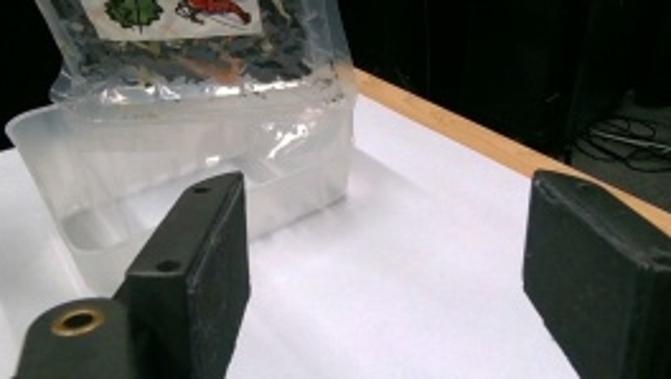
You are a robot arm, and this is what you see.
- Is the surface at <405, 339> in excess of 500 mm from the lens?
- No
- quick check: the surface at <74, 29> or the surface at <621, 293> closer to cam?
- The surface at <621, 293>
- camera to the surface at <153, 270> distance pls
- 70 mm
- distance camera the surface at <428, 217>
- 443 mm
